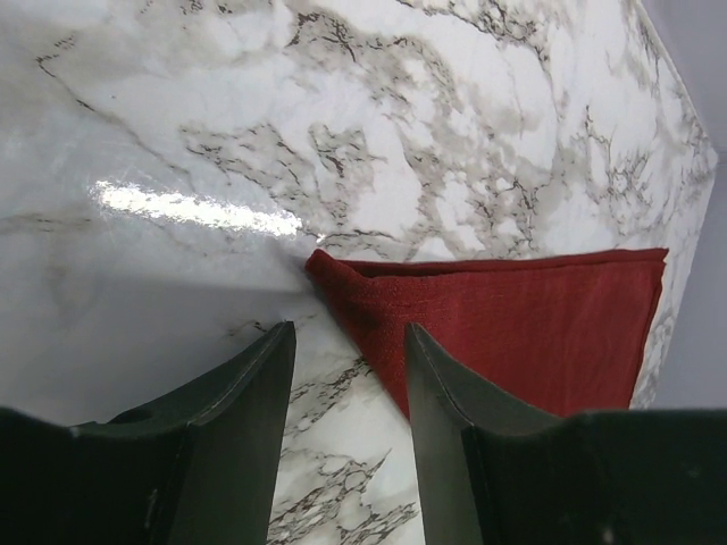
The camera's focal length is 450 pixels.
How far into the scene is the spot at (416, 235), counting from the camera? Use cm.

19.0

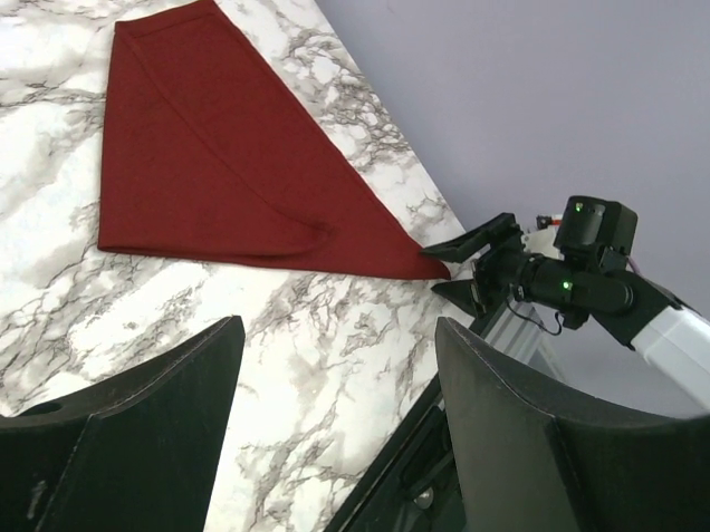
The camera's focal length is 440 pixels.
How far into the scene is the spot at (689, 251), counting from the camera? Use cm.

57.2

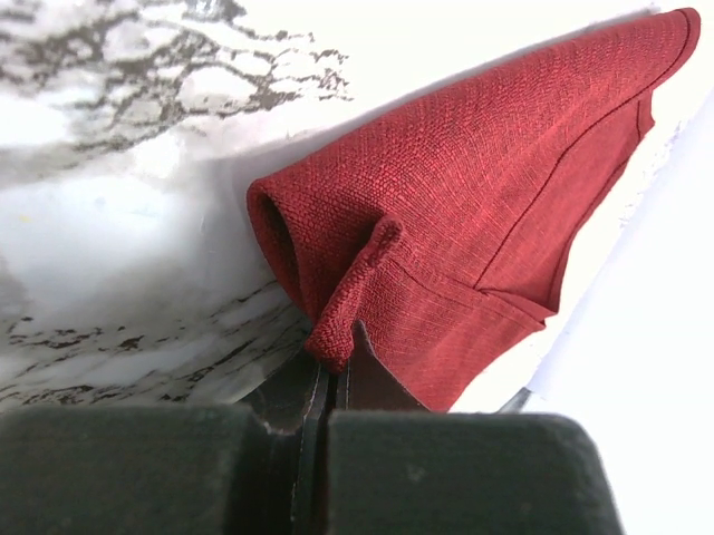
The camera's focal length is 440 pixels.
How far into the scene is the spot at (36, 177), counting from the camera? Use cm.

6.7

